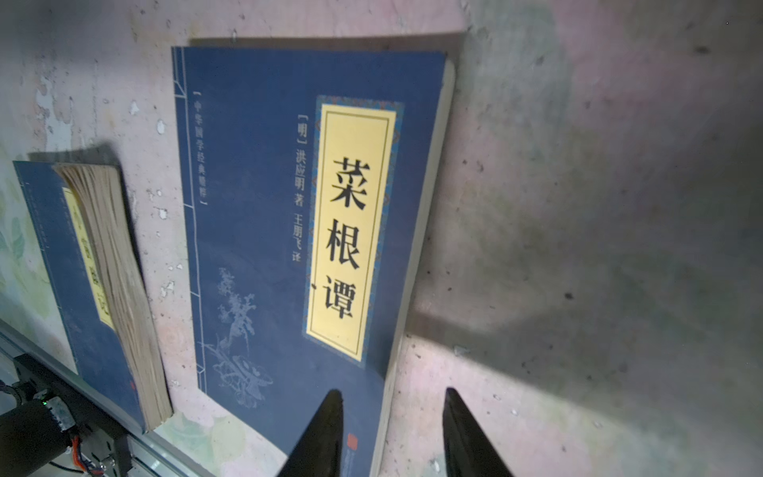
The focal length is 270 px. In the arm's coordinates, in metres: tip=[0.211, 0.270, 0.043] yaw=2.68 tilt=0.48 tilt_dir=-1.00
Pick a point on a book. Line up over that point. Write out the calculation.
Book: pixel (72, 194)
Spot straight below the gripper: (411, 353)
Offset right in the picture ≈ -0.199 m
Offset up in the picture ≈ 0.065 m
Picture right, in the arm's axes = (cos(yaw), sin(yaw)) = (cos(2.68), sin(2.68)) = (-0.895, 0.445)
Picture up, in the arm's axes = (-sin(yaw), cos(yaw)) = (-0.445, -0.895)
Move = offset right · picture right + offset up · picture up = -0.199 · (-0.895, 0.445) + 0.065 · (-0.445, -0.895) = (0.149, -0.147) m
Target = tip + move = (0.211, 0.270) + (0.149, -0.147) = (0.360, 0.123) m
Length of the move = √(0.149² + (-0.147)²) = 0.209 m
Lined up before the move (within 0.02 m)? 0.209 ≥ 0.02, so no
